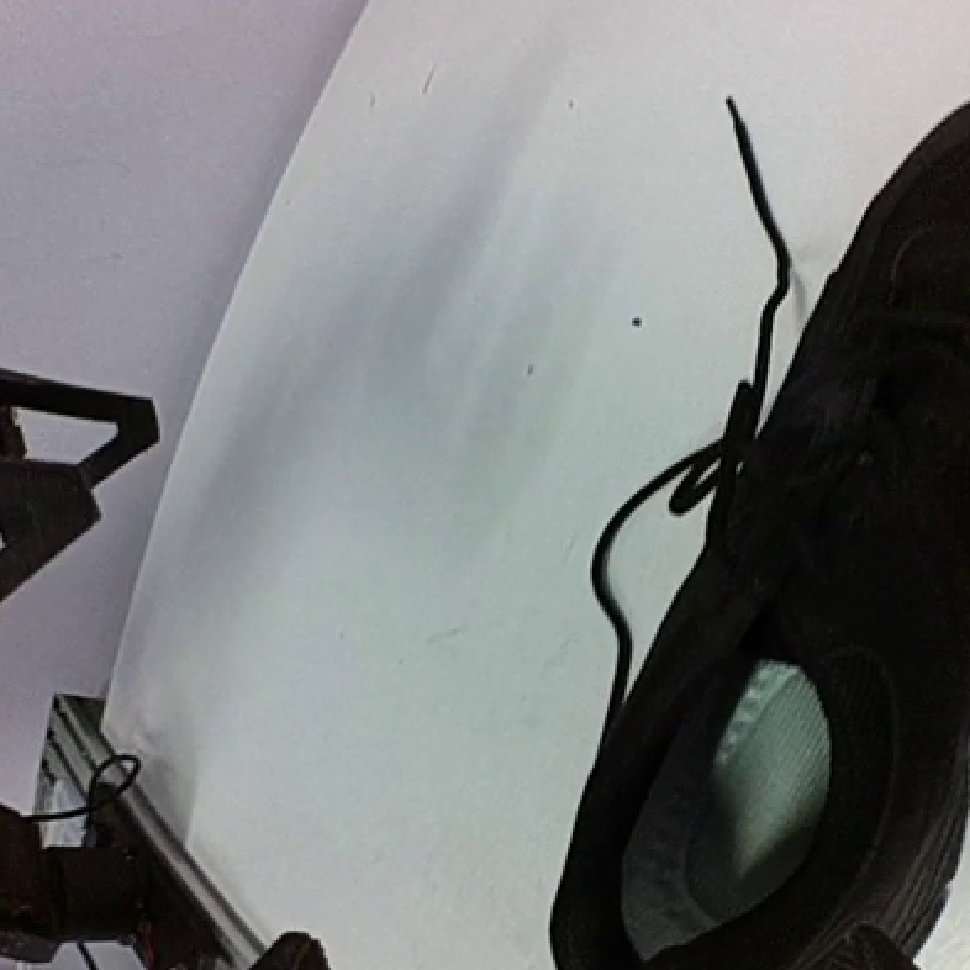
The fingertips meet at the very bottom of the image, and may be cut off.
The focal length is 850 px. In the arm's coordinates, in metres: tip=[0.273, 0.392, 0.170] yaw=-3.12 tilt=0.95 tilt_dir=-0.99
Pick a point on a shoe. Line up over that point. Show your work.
Shoe: at (773, 805)
Going straight down, the gripper lands at: (851, 884)
Error right in the picture ≈ -0.018 m
Error up in the picture ≈ 0.017 m
Picture right, in the arm's axes = (cos(yaw), sin(yaw)) = (cos(-3.12), sin(-3.12)) = (-1.000, -0.022)
Picture up, in the arm's axes = (-sin(yaw), cos(yaw)) = (0.022, -1.000)
Move = error right × picture right + error up × picture up = -0.018 × (-1.000, -0.022) + 0.017 × (0.022, -1.000) = (0.018, -0.017) m
Target = tip + move = (0.273, 0.392) + (0.018, -0.017) = (0.291, 0.375) m
Length of the move = √(0.018² + (-0.017)²) = 0.025 m
Already lined up (within 0.02 m)? 0.025 ≥ 0.02, so no
